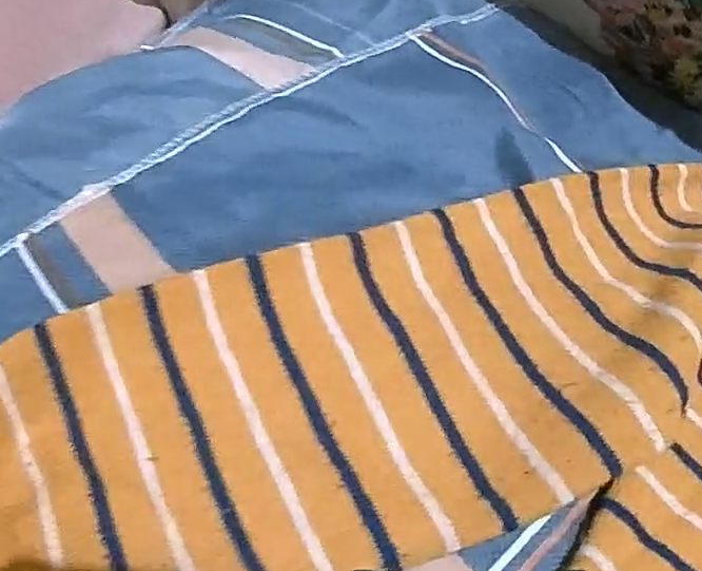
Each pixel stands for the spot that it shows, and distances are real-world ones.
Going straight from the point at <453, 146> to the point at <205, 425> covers 17.4 cm.
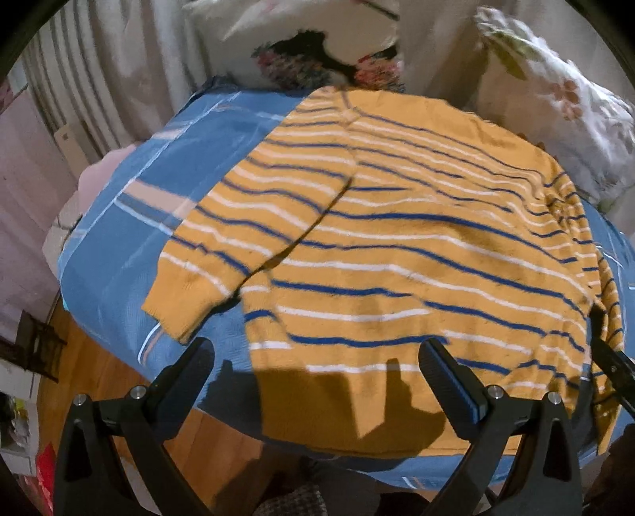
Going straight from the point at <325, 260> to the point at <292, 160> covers 12.2 cm.
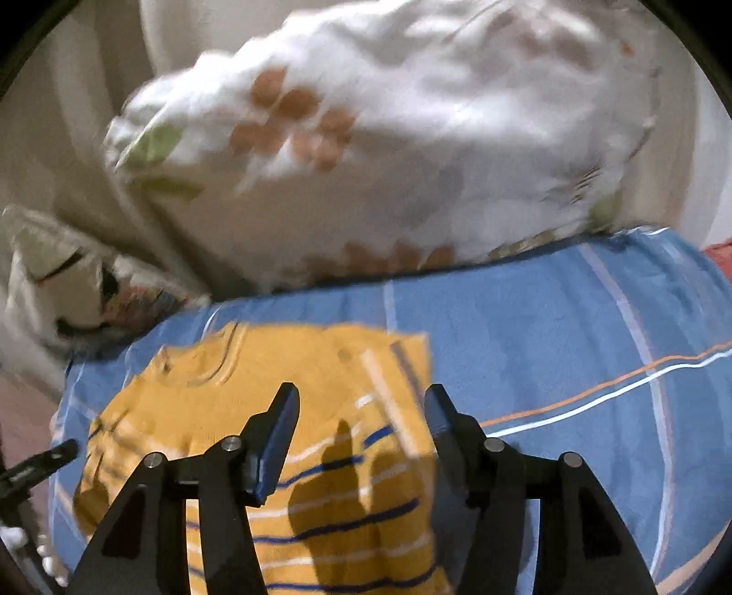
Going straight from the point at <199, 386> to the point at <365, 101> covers 27.5 cm.
